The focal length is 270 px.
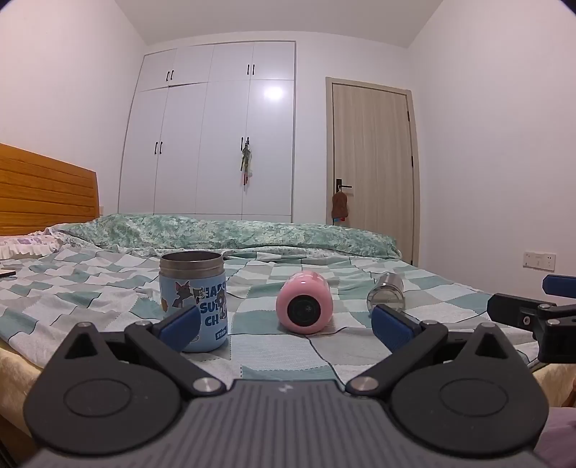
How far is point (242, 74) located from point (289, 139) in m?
0.879

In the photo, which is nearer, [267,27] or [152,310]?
[152,310]

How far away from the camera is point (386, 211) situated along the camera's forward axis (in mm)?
2383

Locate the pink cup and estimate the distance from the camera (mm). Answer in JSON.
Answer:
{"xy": [304, 302], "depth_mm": 361}

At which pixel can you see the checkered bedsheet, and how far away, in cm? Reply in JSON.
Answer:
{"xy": [270, 345], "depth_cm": 31.6}

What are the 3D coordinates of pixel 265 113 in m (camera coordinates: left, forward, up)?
(0.213, 2.316, 1.185)

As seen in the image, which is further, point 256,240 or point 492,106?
point 492,106

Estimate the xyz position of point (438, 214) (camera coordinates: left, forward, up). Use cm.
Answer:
(-132.7, 211.5, 23.1)

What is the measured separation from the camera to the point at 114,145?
211.3 centimetres

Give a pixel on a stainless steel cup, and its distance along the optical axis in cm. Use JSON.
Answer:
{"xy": [386, 293], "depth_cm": 42.2}

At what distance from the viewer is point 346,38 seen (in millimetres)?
2315

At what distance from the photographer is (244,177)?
7.629ft

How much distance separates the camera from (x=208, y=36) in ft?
7.428

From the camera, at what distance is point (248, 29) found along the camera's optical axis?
2.251 metres

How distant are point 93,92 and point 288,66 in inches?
74.57

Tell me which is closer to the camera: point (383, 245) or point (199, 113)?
point (383, 245)

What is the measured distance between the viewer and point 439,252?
2089 mm

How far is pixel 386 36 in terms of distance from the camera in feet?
7.242

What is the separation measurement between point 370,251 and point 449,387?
1.171 metres

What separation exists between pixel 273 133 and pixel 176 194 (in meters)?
1.058

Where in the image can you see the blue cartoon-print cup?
(193, 298)
